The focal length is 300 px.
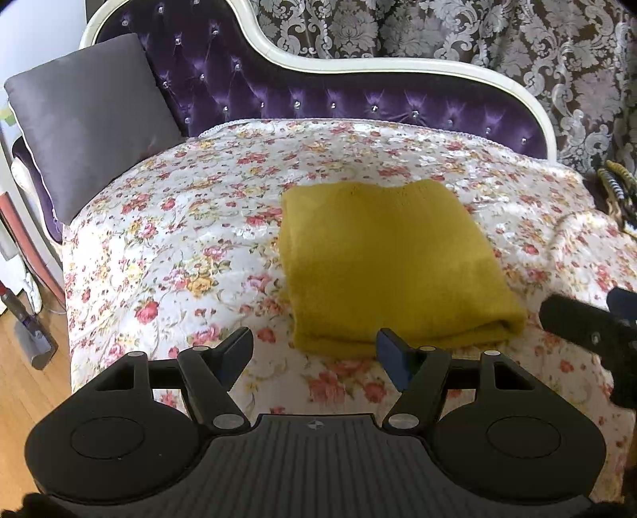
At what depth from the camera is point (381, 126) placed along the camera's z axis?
1.959ft

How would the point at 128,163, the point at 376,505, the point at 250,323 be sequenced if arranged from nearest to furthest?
the point at 376,505
the point at 250,323
the point at 128,163

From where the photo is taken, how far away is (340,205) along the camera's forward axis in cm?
30.7

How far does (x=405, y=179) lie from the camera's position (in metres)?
0.425

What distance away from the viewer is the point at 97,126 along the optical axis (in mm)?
416

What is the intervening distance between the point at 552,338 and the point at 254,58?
0.810m

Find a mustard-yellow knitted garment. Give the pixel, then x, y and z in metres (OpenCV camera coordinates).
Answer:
(390, 262), at (0.064, -0.003, 0.244)

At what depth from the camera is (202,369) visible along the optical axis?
8.8 centimetres

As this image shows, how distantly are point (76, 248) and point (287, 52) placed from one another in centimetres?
66.4

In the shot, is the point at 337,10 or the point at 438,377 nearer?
the point at 438,377

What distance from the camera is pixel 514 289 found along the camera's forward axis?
23.8cm

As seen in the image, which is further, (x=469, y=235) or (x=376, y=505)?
(x=469, y=235)

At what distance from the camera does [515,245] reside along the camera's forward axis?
297 millimetres

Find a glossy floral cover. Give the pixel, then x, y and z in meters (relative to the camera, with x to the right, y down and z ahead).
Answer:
[179, 238], at (-0.152, -0.030, 0.308)

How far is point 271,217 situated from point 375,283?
170 mm

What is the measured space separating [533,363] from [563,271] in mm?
191

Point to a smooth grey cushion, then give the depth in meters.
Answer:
[87,116], 0.392 meters

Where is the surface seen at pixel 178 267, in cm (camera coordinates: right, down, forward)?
(-13.4, 0.1, 27.2)

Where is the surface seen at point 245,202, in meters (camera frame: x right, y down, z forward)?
(-0.091, -0.083, 0.376)

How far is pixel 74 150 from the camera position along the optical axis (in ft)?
1.262
